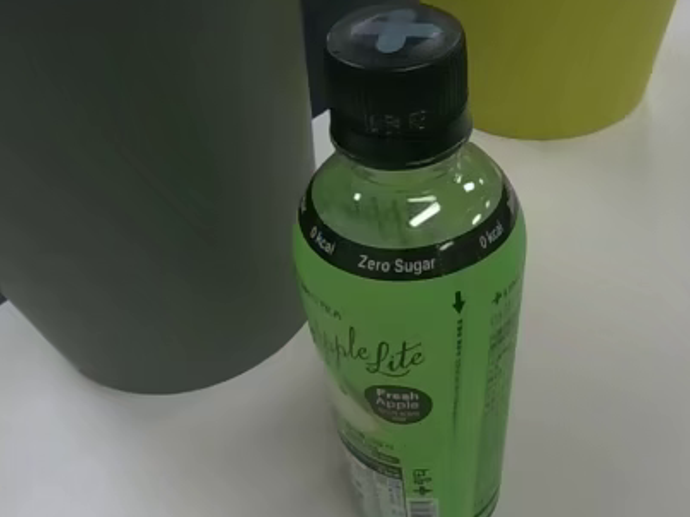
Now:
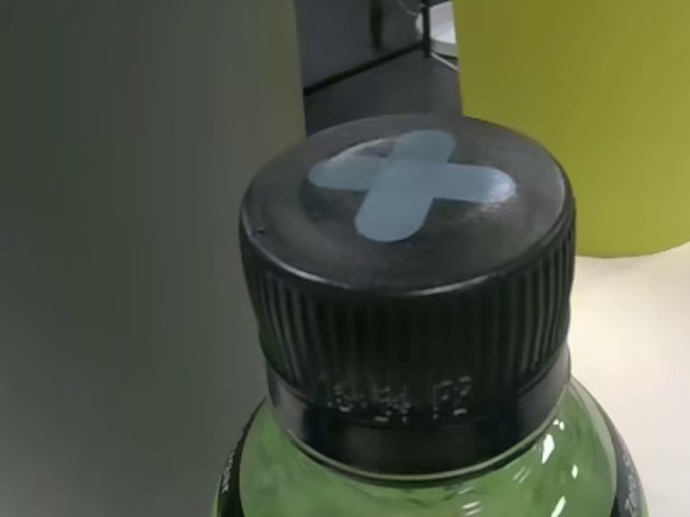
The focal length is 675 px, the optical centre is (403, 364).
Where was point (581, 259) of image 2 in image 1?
[521, 141]
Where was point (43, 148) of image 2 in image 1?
[147, 39]
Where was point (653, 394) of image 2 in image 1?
[577, 242]
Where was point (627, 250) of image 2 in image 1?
[560, 133]
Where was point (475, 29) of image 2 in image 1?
out of view
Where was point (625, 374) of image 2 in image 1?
[556, 228]
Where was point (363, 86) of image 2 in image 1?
out of view
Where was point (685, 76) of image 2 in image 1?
out of view
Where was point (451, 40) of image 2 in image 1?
out of view
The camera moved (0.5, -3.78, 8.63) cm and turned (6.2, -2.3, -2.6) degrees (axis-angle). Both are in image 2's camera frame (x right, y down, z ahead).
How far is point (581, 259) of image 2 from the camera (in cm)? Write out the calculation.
Match in image 1: (521, 141)
Lens distortion: small
Without the rotation = (521, 141) rotated by (-6.2, 2.3, 2.6) degrees = (554, 224)
Parallax in y = 224 − 259 = -35 px
Pixels from centre = 224 − 364 = -140 px
Depth = (focal length × move down − pixels from centre × move ahead) ÷ parallax = (675 × (-3.78) − (-140) × 8.63) ÷ (-35) = (-2551.5 − (-1208.2)) ÷ (-35) = -1343.3 ÷ (-35) = 38.4 cm
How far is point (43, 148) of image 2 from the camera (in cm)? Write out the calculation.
Match in image 1: (147, 39)
Lens distortion: small
Without the rotation = (147, 39) rotated by (-6.2, 2.3, 2.6) degrees = (201, 119)
Parallax in x = 201 − 43 = 158 px
Pixels from centre = 201 − 403 = -202 px
Depth = (focal length × move right − pixels from centre × move ahead) ÷ parallax = (675 × 0.5 − (-202) × 8.63) ÷ 158 = (337.5 − (-1743.26)) ÷ 158 = 2080.76 ÷ 158 = 13.2 cm
